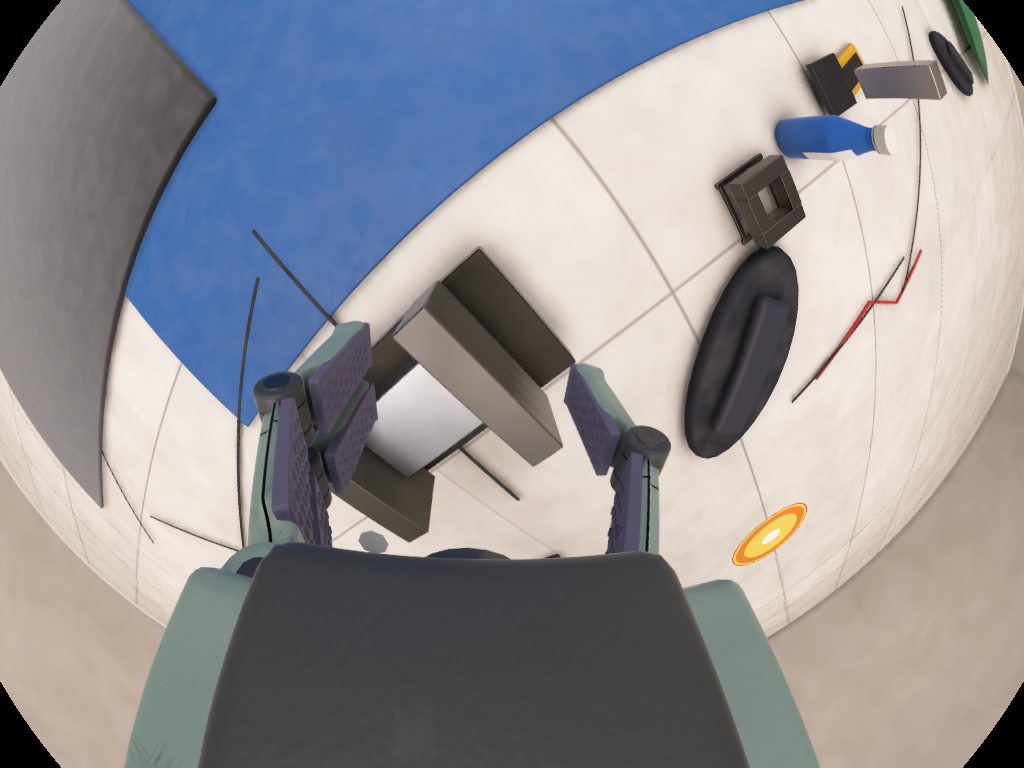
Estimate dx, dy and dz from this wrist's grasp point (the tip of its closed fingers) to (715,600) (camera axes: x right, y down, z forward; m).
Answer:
(0.044, 0.026, -0.094)

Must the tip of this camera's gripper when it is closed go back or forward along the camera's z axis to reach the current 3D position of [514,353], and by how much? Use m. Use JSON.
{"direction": "forward", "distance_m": 0.242}

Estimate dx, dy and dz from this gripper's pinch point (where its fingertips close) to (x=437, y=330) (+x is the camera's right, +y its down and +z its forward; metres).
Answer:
(-0.037, -0.042, 0.117)

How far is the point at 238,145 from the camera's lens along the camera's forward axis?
10.52 inches

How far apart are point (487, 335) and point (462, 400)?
83 millimetres

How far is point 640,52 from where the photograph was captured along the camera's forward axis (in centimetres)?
26.0

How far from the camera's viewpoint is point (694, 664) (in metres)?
0.015

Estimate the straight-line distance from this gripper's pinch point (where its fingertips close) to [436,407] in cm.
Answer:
21.7

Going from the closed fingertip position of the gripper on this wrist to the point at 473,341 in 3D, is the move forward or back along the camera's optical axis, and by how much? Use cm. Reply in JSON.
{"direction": "forward", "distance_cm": 15.2}

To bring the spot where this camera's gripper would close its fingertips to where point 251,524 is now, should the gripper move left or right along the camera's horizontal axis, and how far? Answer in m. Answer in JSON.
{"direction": "left", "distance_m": 0.031}

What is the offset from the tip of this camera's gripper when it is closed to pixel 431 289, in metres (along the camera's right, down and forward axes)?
(-0.051, -0.083, 0.154)

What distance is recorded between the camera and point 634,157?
0.333 m

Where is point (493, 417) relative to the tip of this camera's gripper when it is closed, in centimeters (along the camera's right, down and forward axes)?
(0.1, 2.3, 15.6)

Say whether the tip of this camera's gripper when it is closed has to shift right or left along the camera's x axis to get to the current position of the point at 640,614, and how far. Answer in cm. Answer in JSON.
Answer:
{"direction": "right", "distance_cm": 2.4}

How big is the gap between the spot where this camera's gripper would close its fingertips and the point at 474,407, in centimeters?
15.1

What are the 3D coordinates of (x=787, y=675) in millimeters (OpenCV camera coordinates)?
(1915, 2026, 1337)

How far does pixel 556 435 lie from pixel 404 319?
163 millimetres

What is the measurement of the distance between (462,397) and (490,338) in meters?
0.083

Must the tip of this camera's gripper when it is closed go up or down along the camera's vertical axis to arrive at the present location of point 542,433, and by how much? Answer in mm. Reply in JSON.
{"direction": "down", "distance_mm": 38}

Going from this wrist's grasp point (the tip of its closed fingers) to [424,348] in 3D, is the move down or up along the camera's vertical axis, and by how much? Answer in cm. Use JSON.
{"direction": "up", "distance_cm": 3.0}
